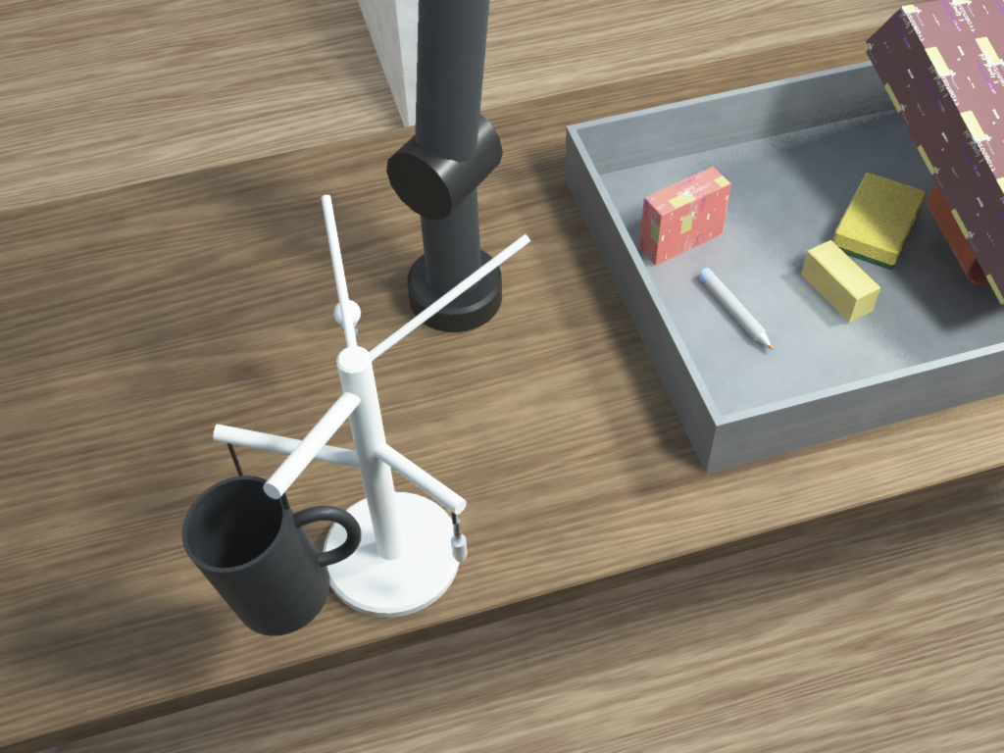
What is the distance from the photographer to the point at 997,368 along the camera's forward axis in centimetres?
104.8

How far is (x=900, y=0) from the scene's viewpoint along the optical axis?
8.669 feet

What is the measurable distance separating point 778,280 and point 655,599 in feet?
2.365

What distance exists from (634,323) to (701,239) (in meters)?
0.129

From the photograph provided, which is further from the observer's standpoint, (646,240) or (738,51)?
(738,51)

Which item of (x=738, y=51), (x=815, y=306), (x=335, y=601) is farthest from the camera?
(x=738, y=51)

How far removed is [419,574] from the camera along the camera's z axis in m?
0.974

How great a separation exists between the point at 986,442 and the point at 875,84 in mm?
451

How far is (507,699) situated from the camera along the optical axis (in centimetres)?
166.4

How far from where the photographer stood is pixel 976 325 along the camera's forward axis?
44.77 inches

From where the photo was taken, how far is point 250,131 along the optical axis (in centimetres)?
241.9

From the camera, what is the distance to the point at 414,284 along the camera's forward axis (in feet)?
3.749

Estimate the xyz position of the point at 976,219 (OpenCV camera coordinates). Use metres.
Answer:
(0.425, -0.141, 1.048)

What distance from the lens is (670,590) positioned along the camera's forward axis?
176.2cm

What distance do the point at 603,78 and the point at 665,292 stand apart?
143.7 cm

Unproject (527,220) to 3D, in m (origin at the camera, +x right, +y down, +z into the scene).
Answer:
(0.028, -0.166, 1.242)

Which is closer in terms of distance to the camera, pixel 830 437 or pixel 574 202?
pixel 830 437

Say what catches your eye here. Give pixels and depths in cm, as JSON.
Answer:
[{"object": "sponge", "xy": [878, 221], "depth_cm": 118.8}, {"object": "box", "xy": [683, 216], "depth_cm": 115.8}]
